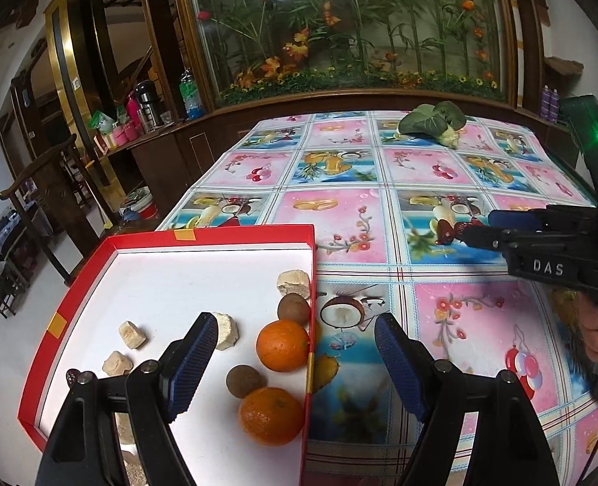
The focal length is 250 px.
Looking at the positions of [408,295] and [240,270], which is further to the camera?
[240,270]

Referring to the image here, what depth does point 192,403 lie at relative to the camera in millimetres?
126

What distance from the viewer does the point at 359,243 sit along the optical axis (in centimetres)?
23.3

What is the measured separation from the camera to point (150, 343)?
0.529ft

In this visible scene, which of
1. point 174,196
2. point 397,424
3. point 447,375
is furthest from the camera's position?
point 174,196

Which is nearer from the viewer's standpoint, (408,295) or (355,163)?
(408,295)

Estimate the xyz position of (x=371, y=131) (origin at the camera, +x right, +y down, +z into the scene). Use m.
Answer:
(0.150, -0.231, 0.465)

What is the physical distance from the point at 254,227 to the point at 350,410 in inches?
6.66

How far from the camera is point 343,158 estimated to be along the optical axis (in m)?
0.380

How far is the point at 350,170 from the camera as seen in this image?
34.7cm

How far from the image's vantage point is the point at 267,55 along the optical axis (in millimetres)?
1026

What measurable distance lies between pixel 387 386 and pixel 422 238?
0.486 ft

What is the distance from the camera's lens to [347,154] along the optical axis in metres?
0.392

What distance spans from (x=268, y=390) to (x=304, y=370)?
3.6 cm

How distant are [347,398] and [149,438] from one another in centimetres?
12.1

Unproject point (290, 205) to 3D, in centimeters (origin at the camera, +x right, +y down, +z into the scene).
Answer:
(-1.0, -4.5, 29.9)

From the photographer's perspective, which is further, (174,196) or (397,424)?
(174,196)

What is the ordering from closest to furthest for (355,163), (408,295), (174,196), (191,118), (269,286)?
1. (408,295)
2. (269,286)
3. (355,163)
4. (191,118)
5. (174,196)

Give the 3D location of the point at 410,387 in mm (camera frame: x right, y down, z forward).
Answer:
(38, 49, 69)

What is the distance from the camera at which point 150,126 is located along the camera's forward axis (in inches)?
52.21

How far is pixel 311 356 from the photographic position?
12.6cm

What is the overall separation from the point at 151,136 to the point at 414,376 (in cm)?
161.3

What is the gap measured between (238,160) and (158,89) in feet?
5.083
